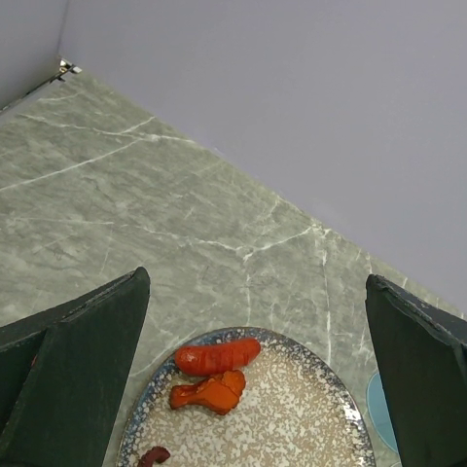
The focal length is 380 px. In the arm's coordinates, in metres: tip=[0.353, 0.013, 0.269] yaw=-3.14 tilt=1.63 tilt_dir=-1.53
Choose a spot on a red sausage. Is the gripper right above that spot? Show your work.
Red sausage: at (197, 360)
Where the gripper would land: (96, 436)
Offset right in the image: about 0.062 m
Offset up in the image: about 0.067 m
Image right, in the arm's axes = (cos(yaw), sin(yaw)) = (cos(-3.14), sin(-3.14)) = (-1.000, -0.002)
Image up, in the arm's axes = (-sin(yaw), cos(yaw)) = (0.002, -1.000)
Move = offset right * image right + offset up * image up = 0.062 * (-1.000, -0.002) + 0.067 * (0.002, -1.000) = (-0.062, -0.067) m
New position = tip + move = (0.353, 0.013) + (-0.062, -0.067) = (0.291, -0.054) m
Length of the move = sqrt((-0.062)^2 + (-0.067)^2) = 0.091 m
Lined up (within 0.02 m)? 0.091 >= 0.02, so no
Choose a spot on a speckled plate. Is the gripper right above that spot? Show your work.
Speckled plate: at (297, 415)
Where the gripper would land: (96, 436)
Offset right in the image: about 0.193 m
Offset up in the image: about 0.051 m
Image right, in the arm's axes = (cos(yaw), sin(yaw)) = (cos(-3.14), sin(-3.14)) = (-1.000, -0.002)
Image up, in the arm's axes = (-sin(yaw), cos(yaw)) = (0.002, -1.000)
Move = offset right * image right + offset up * image up = 0.193 * (-1.000, -0.002) + 0.051 * (0.002, -1.000) = (-0.193, -0.051) m
New position = tip + move = (0.353, 0.013) + (-0.193, -0.051) = (0.160, -0.038) m
Length of the move = sqrt((-0.193)^2 + (-0.051)^2) = 0.200 m
Lined up (within 0.02 m)? 0.200 >= 0.02, so no
